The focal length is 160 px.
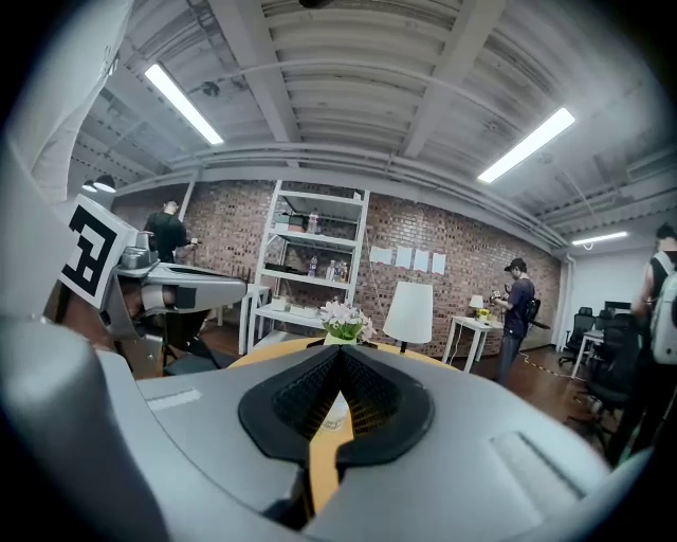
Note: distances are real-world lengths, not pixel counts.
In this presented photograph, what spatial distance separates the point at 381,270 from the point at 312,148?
5.825ft

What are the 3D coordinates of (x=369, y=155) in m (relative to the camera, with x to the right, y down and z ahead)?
(0.336, -1.314, 1.642)

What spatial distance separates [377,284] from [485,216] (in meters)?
2.301

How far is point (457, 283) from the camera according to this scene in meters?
2.094

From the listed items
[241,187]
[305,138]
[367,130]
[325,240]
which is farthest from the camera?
[241,187]

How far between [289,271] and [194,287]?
1.507 meters

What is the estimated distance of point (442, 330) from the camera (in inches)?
81.01

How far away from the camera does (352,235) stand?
2.120 metres

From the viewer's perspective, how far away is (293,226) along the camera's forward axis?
1518mm

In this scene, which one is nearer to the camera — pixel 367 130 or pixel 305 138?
pixel 367 130

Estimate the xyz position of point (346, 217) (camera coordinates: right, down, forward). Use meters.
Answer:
(0.069, -0.648, 2.057)

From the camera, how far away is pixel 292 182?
2169mm

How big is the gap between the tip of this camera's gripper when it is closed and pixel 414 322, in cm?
38.7

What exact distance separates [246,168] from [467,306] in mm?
4198

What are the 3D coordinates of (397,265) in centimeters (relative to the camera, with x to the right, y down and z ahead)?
(76.5, -1.5, 210.1)

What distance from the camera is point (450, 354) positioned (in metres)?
2.028

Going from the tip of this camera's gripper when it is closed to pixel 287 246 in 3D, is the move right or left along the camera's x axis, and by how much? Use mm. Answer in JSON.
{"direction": "left", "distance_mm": 728}

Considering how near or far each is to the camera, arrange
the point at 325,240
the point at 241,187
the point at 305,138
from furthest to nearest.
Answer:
the point at 241,187
the point at 305,138
the point at 325,240

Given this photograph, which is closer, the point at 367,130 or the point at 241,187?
the point at 367,130

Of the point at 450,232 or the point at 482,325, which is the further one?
the point at 450,232

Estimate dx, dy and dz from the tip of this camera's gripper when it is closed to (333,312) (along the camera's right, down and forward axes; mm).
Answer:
(-19, 106, 423)

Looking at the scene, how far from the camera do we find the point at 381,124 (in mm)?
1532

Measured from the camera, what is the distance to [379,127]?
5.218 feet

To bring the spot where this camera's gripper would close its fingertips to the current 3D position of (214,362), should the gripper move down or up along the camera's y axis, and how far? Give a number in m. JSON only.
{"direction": "down", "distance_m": 0.394}

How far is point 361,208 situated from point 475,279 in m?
2.162

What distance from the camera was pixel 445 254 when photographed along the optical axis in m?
2.114

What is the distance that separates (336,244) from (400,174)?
4.516 feet
